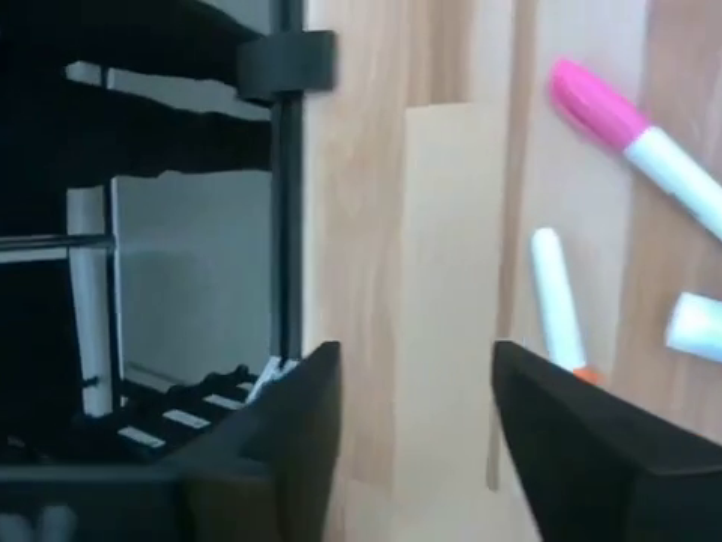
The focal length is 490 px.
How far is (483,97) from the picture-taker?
0.19 m

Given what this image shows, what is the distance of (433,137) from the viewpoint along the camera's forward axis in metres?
0.20

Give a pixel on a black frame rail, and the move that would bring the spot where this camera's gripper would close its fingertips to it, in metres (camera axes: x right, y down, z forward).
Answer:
(288, 226), offset (-0.048, -0.041, 0.133)

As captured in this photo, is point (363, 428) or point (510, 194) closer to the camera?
point (510, 194)

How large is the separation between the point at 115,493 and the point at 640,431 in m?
0.06

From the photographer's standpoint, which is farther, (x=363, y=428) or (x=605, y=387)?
(x=363, y=428)

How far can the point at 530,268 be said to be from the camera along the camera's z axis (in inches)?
7.20

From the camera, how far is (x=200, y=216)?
1481mm

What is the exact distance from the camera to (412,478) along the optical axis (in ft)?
0.72

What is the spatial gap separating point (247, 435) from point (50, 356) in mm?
1972

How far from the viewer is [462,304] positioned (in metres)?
0.20

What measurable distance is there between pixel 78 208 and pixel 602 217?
1854 millimetres

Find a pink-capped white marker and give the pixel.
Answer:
(662, 158)

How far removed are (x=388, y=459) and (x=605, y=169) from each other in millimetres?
153

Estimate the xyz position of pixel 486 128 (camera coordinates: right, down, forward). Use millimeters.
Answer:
(48, -55, 187)

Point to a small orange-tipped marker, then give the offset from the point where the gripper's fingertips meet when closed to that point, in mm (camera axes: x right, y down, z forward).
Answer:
[558,301], offset (60, -8, 67)

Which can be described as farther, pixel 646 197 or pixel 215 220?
pixel 215 220

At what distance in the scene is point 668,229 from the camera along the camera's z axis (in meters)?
0.16

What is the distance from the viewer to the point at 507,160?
18.4cm

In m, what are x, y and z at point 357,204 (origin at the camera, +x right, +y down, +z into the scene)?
(-0.002, -0.030, 0.221)
